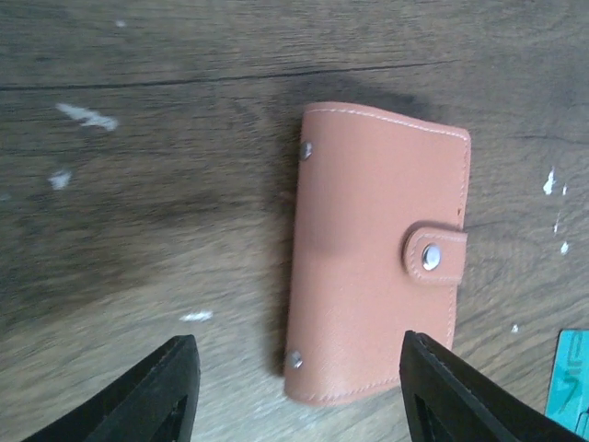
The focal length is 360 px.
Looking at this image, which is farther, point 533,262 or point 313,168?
point 533,262

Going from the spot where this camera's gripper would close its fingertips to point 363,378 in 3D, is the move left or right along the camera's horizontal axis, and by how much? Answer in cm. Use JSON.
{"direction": "right", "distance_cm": 2.4}

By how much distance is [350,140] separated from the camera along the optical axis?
0.400 feet

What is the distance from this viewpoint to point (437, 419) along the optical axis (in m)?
0.076

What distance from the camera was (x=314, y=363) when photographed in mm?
125

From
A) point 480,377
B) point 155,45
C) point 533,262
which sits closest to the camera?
point 480,377

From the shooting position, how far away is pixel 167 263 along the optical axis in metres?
0.117

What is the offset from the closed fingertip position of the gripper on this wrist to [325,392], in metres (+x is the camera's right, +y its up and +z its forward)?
(0.009, -0.025, 0.031)

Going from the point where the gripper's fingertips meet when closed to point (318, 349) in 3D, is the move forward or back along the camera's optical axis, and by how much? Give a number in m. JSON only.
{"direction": "forward", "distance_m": 0.030}

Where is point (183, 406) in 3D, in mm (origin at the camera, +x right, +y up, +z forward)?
(-27, -42, 83)

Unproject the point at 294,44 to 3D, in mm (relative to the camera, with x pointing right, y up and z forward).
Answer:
(-1, 65, 130)

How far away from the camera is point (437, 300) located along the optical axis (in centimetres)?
15.0

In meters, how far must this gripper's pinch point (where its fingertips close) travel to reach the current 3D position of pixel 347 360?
0.040

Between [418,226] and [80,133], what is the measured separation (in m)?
0.118

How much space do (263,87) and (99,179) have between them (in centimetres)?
6.2

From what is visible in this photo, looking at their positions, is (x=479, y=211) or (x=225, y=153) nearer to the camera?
(x=225, y=153)

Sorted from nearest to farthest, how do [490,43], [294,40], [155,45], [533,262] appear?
[155,45] < [294,40] < [490,43] < [533,262]

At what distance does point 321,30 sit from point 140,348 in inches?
5.09

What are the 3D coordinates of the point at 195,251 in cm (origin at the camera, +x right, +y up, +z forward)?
(-3.4, -0.9, 12.1)

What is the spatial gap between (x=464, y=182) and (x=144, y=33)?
0.429 feet

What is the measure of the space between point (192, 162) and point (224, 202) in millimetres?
17

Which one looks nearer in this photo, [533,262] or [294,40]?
[294,40]

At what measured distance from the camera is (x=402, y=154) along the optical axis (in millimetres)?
133

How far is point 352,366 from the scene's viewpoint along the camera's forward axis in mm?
130

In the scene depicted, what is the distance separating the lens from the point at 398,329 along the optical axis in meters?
0.139

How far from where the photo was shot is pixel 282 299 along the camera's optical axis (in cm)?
13.7

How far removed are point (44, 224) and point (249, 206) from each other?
0.202 ft
